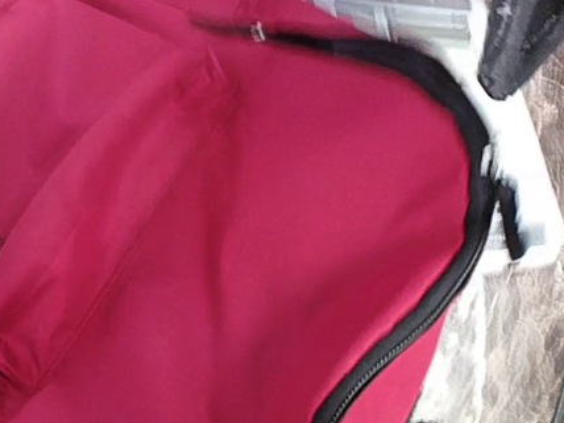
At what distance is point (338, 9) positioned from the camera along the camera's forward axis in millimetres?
316

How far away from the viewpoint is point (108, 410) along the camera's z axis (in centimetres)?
19.1

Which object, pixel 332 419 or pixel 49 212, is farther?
pixel 49 212

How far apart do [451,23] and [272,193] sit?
0.23 m

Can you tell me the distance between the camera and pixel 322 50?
23.3 cm

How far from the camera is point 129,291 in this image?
0.755 feet

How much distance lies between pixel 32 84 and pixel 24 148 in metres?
0.05

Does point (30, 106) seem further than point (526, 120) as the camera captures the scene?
No

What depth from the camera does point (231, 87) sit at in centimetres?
26.4

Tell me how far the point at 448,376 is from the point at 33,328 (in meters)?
0.25

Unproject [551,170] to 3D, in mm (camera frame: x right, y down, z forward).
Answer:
(218, -33, 320)

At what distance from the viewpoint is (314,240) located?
0.607ft

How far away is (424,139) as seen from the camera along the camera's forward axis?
17.6cm

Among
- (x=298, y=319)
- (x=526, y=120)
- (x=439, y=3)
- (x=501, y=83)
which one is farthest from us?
(x=439, y=3)

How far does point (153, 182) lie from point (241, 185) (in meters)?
0.06

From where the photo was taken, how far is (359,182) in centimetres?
18.6

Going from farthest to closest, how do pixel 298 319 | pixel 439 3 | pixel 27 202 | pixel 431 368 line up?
pixel 439 3 → pixel 431 368 → pixel 27 202 → pixel 298 319

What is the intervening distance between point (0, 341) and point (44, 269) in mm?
50

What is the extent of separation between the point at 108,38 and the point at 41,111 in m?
0.07

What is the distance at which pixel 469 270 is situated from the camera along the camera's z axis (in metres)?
0.14

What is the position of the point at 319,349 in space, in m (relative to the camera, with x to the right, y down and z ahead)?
(0.014, 0.049, 0.154)

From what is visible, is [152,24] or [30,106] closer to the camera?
[30,106]

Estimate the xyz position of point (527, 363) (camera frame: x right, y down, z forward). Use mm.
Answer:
(170, 103, 269)
